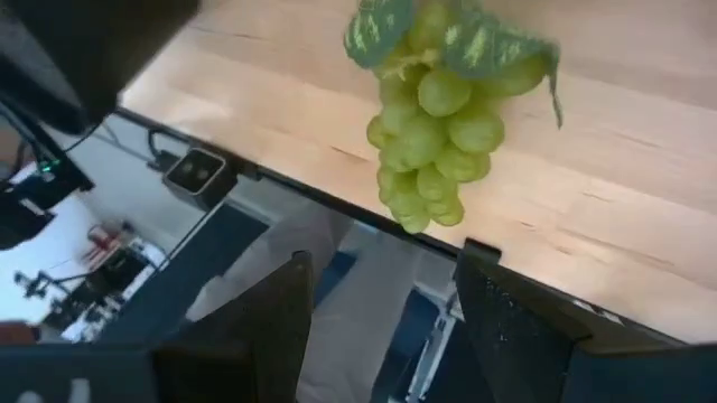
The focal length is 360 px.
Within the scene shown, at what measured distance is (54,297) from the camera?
401.6cm

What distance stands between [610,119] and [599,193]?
44 mm

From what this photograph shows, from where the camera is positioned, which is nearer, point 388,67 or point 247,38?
point 388,67

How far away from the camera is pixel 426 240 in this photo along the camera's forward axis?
0.285 m

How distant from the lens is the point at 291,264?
0.096m

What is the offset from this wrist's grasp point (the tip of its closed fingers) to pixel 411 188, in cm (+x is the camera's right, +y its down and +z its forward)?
(1.6, -2.6, 6.2)

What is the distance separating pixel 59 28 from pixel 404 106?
0.465ft

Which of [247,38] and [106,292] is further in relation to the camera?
[106,292]

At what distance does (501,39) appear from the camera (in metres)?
0.103

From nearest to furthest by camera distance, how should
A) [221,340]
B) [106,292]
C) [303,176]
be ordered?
1. [221,340]
2. [303,176]
3. [106,292]

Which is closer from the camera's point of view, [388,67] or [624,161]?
[388,67]

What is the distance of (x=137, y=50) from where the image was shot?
0.613 ft

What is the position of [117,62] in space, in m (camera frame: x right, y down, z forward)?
(-0.117, -0.070, 0.176)

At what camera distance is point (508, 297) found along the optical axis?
77mm

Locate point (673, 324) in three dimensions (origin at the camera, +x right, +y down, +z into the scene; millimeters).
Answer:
(198, 74, 223)

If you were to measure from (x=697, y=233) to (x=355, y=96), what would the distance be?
184 millimetres

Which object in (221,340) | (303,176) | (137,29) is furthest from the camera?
(303,176)

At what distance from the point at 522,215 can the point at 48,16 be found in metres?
0.245

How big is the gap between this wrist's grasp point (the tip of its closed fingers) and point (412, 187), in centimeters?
6.9

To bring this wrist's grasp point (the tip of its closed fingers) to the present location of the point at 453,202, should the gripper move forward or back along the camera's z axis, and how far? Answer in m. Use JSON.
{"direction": "forward", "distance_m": 0.058}

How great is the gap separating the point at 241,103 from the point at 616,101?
0.229 m

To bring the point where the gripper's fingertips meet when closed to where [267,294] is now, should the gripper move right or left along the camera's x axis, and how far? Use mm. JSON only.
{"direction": "left", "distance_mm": 29}

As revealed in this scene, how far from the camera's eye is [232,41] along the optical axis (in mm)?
225

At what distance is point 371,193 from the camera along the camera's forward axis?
273 mm

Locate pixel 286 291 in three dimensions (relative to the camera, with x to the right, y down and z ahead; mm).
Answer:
(-15, 19, 78)

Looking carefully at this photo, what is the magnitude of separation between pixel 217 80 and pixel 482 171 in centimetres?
20.5

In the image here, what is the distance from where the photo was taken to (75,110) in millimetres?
173
